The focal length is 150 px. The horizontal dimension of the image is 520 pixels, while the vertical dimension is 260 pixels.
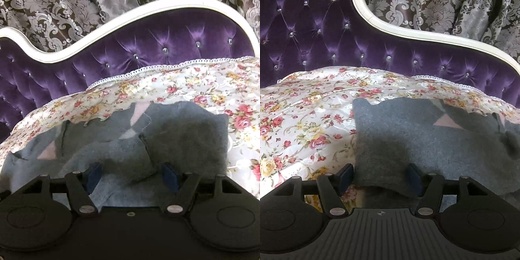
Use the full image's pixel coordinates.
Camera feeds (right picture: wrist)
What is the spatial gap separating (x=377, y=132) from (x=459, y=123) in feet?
0.516

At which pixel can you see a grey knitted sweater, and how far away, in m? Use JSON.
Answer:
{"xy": [423, 140], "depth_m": 0.172}

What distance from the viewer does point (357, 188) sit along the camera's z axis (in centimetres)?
13.0

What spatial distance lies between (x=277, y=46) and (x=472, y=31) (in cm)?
68.1

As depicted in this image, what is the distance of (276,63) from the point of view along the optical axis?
35.3 cm

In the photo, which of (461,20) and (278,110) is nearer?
(278,110)

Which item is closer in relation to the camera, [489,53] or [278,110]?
[278,110]

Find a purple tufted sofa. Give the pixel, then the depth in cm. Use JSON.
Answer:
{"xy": [343, 45], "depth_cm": 42.5}

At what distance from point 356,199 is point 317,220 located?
3.10 inches

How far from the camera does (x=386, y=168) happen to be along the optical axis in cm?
13.9

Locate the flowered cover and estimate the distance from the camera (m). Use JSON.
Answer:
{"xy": [282, 130], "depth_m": 0.179}

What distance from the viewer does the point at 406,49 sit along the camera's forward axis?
1.475ft

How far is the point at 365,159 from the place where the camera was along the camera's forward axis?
0.148 m

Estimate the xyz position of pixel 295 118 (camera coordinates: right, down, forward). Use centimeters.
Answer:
(-15.0, -1.9, 20.4)

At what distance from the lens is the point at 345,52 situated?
0.437 metres

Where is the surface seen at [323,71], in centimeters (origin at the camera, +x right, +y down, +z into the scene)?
(-18.6, -16.7, 37.2)

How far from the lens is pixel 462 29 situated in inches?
15.64

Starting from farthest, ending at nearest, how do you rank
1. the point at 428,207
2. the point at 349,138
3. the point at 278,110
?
the point at 278,110, the point at 349,138, the point at 428,207

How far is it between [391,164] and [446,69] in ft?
1.430

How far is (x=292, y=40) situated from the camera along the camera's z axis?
13.78 inches
